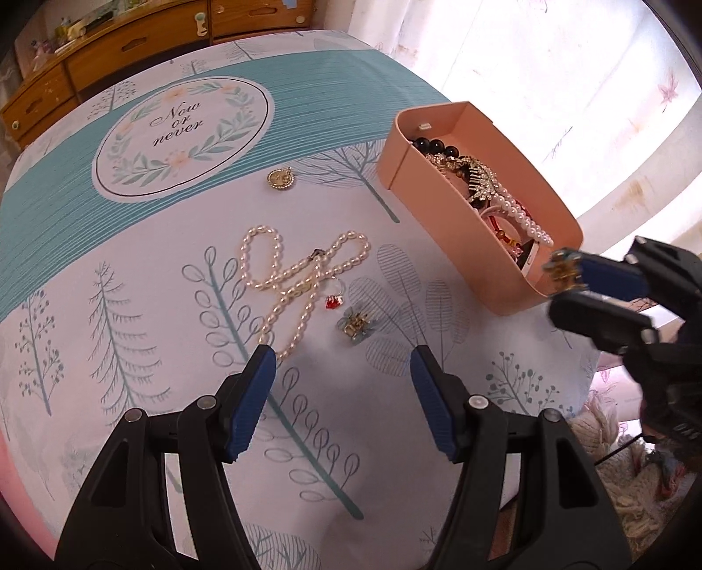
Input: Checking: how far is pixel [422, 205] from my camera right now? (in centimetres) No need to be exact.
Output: 18 centimetres
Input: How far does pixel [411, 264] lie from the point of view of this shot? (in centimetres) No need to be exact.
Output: 18 centimetres
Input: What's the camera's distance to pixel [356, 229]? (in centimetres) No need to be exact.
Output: 18 centimetres
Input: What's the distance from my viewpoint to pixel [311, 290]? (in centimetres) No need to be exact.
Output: 16 centimetres
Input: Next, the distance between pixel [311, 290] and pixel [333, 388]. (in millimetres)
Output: 59 millimetres
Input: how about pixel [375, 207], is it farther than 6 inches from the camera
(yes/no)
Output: Yes
